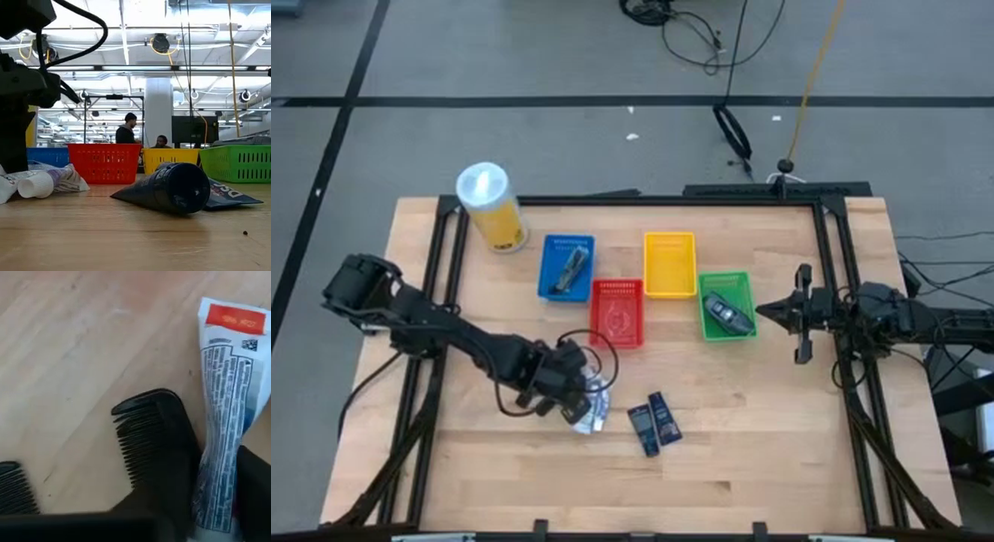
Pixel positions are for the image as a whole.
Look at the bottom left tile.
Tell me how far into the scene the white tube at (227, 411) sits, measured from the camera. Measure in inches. approximately 3.2 in
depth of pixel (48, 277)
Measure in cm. approximately 10.9 cm
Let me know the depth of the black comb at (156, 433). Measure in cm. approximately 10.8 cm
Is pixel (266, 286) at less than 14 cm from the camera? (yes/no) yes
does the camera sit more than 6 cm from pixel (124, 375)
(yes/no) yes
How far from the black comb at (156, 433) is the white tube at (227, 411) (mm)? approximately 32 mm
